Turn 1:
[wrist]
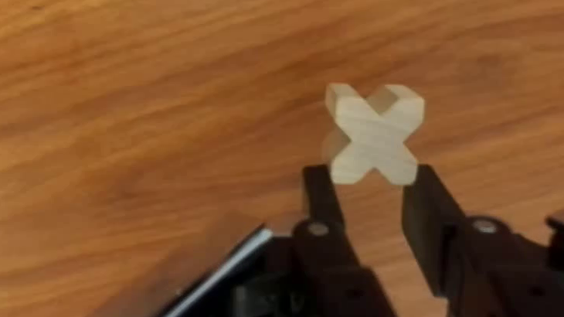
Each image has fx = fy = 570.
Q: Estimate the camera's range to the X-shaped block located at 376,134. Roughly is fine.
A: The camera is 16 centimeters from the X-shaped block located at 376,134.
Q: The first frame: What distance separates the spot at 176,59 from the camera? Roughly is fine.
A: Roughly 20 centimeters from the viewpoint.
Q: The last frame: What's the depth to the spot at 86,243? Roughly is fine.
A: The camera is 22 centimeters from the spot at 86,243.
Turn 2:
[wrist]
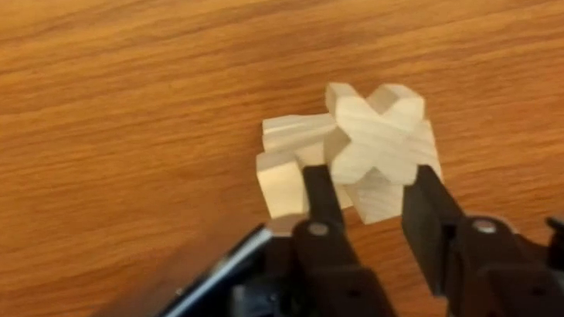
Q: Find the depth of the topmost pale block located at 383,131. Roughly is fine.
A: 17 centimeters.
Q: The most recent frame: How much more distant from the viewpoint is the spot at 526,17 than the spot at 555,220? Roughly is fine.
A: The spot at 526,17 is 15 centimeters farther back.
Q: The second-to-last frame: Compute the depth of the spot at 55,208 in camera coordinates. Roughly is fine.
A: Its depth is about 22 centimeters.
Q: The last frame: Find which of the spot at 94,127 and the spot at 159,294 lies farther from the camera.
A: The spot at 94,127 sits farther back.
